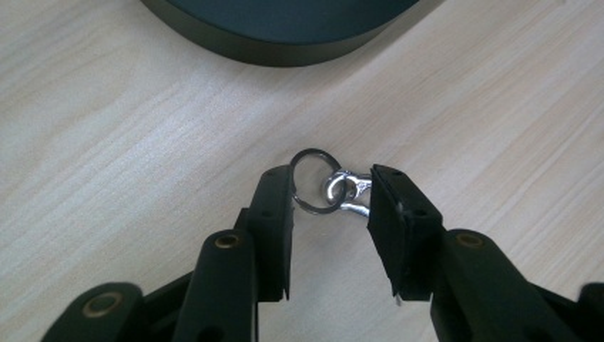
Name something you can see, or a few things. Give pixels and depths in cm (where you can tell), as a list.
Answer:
- key ring [314,180]
- dark oval tray [285,53]: 11.9 cm
- table [130,143]: 12.5 cm

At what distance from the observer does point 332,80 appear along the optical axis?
0.143m

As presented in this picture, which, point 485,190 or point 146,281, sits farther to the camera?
point 485,190

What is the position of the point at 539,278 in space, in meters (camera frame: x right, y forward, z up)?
(0.133, 0.172, -0.060)

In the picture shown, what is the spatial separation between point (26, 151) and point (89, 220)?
1.35 inches

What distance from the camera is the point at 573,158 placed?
0.176 meters

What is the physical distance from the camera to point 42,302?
0.123 m

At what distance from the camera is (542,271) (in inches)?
6.78

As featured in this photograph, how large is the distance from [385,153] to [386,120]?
0.052ft

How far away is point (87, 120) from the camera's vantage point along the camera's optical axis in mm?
121

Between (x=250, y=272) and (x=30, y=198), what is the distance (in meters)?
0.113

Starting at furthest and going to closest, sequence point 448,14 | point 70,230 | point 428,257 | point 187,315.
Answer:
point 448,14 → point 70,230 → point 428,257 → point 187,315

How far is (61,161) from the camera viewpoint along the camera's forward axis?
0.120 metres

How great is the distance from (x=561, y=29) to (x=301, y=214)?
17.9cm

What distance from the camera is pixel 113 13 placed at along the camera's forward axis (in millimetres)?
122

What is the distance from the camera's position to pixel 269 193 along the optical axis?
8.6 centimetres

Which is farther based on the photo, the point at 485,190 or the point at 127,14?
the point at 485,190

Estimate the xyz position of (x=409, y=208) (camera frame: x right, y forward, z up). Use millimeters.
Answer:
(27, 78, -9)
